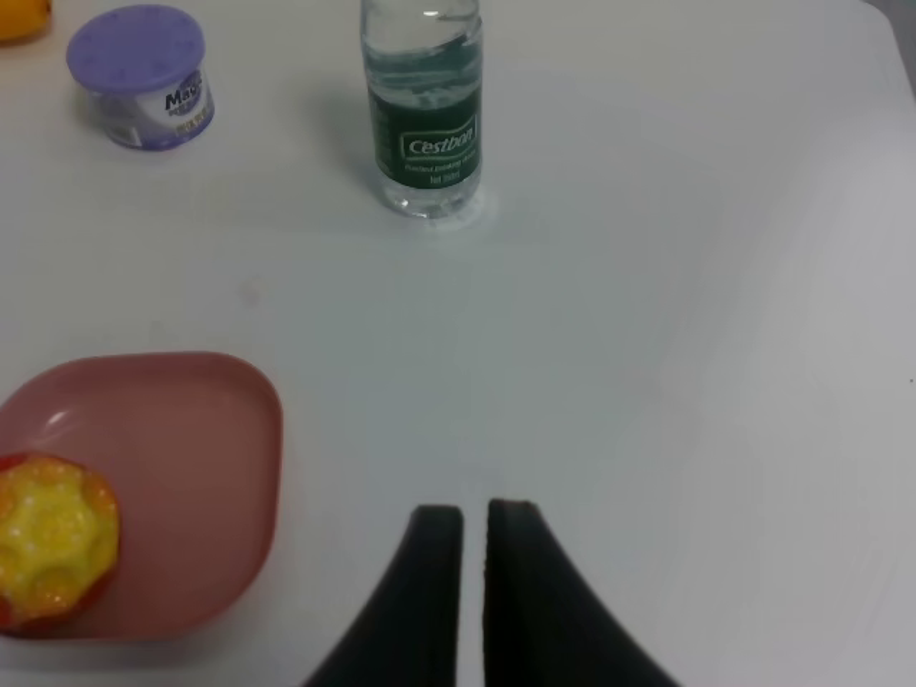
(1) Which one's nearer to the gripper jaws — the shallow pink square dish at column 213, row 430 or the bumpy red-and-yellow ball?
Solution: bumpy red-and-yellow ball
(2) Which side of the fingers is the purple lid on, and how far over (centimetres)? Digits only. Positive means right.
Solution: -16
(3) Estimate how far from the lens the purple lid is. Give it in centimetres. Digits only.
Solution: 46
